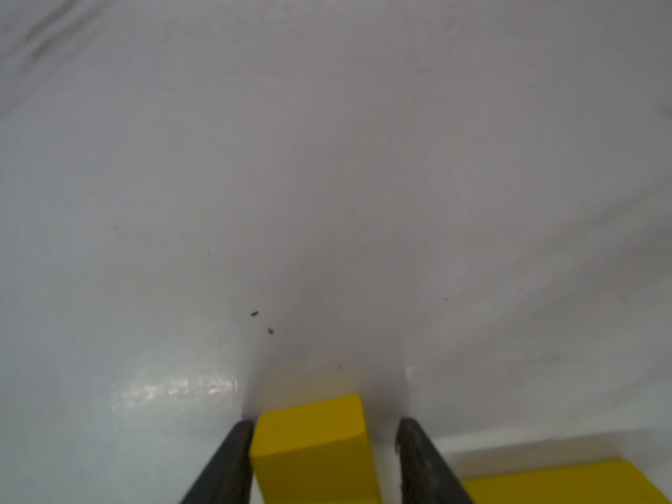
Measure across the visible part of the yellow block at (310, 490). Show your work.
Real size ≈ 2.8 cm
Endpoints: (265, 500), (375, 476)
Size in the image = sqrt((375 - 265)^2 + (500 - 476)^2) = 113 px
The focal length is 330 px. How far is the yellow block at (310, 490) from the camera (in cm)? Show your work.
Depth = focal length * real size / size in the image = 330 * 2.8 / 113 = 8.2 cm
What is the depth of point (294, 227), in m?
0.083
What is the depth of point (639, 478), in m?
0.095
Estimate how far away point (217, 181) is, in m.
0.080
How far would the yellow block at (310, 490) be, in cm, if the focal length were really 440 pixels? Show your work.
Depth = focal length * real size / size in the image = 440 * 2.8 / 113 = 10.9 cm
